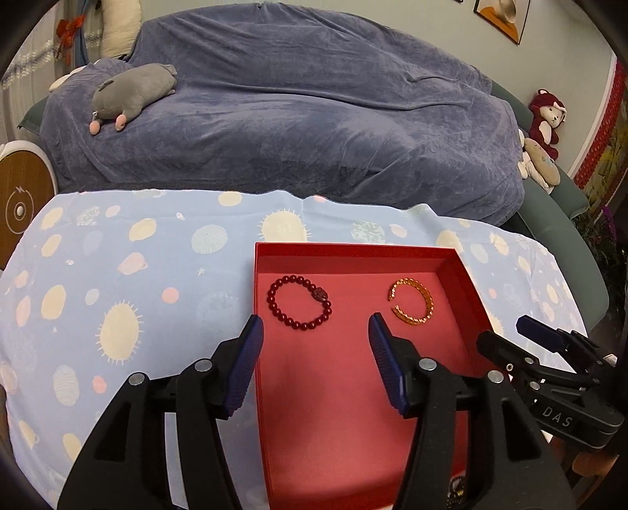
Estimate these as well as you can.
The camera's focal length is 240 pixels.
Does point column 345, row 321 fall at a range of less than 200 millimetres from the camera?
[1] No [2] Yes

[1]

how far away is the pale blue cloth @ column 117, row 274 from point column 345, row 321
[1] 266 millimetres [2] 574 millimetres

[1]

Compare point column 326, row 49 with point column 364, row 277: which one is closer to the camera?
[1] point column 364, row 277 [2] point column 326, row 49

[1]

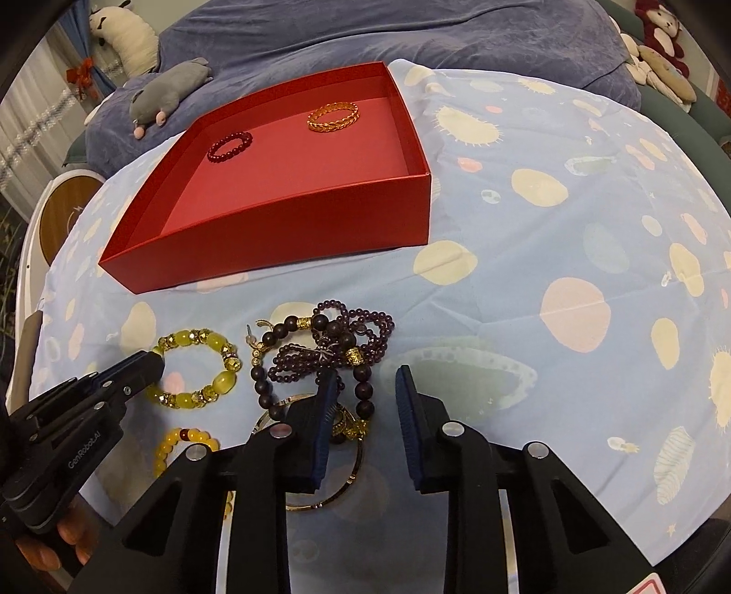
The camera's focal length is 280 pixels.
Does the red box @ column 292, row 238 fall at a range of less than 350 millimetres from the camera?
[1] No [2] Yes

[2]

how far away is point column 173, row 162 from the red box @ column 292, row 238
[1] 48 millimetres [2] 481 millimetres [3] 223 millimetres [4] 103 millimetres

[3]

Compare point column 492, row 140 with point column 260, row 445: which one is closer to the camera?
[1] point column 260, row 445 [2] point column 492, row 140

[1]

